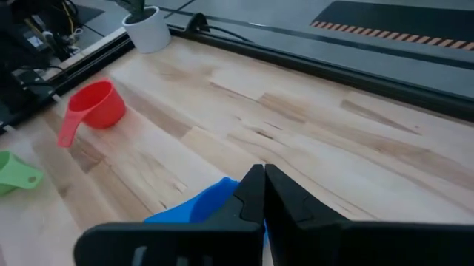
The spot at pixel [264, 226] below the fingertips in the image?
Yes.
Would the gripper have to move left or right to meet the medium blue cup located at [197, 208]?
Going by the photo, left.
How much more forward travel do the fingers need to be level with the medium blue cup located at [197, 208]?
10.8 cm or so.
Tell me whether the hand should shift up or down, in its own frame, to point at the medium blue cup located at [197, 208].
You'd move down.
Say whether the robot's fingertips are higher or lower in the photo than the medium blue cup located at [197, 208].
In the photo, the robot's fingertips appear higher than the medium blue cup located at [197, 208].
